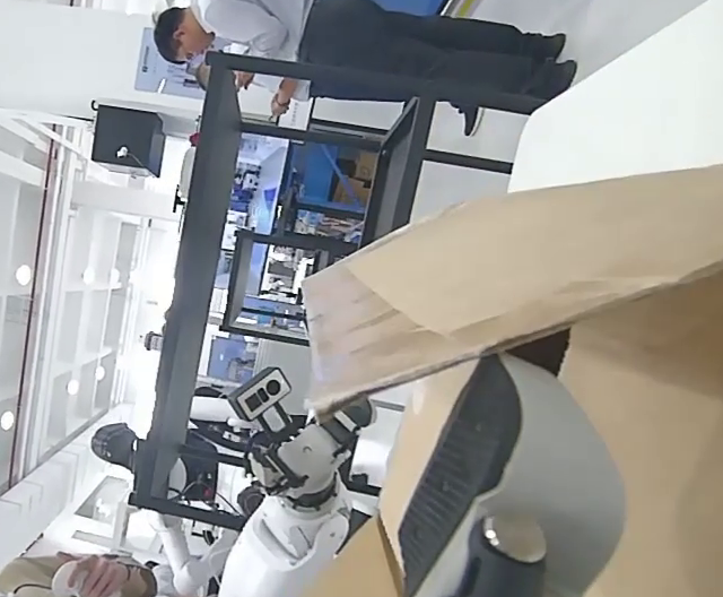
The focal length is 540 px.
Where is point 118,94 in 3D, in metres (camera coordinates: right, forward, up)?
(-1.606, 3.441, 1.347)

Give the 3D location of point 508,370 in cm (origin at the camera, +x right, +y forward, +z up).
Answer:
(2.4, 10.3, -1.3)

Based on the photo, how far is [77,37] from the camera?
10.960ft

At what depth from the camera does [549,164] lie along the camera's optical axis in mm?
698

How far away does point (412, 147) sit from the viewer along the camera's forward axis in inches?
37.67

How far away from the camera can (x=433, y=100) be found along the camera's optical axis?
0.97 meters

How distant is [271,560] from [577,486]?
626mm

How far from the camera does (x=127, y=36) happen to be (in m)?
3.39

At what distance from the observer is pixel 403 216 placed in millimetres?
966

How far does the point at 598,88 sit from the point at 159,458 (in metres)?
0.80

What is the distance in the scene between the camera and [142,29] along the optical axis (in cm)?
339.1

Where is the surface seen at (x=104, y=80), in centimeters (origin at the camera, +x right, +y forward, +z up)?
(-168.9, 341.1, 143.9)

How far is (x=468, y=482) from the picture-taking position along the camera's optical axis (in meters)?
0.09

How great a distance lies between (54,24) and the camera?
3.31 metres
